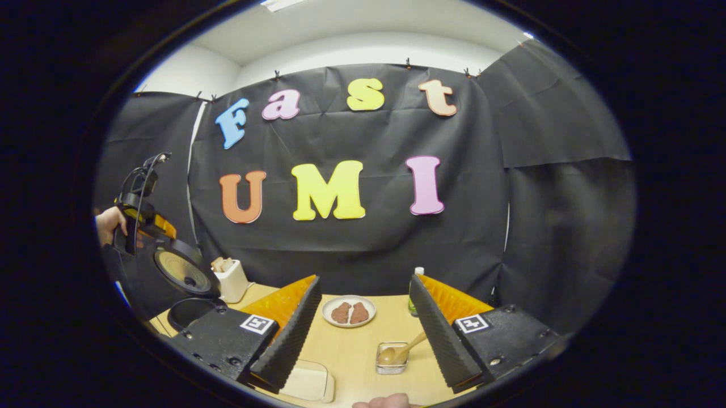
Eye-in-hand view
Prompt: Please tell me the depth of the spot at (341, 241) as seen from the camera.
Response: 833mm

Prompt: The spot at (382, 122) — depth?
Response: 824mm

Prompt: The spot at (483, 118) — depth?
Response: 760mm

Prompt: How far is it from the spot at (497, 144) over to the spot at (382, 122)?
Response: 662mm

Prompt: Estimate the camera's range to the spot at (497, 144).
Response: 748mm

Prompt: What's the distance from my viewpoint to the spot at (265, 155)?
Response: 810mm

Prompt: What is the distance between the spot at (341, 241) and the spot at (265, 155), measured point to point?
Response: 634mm

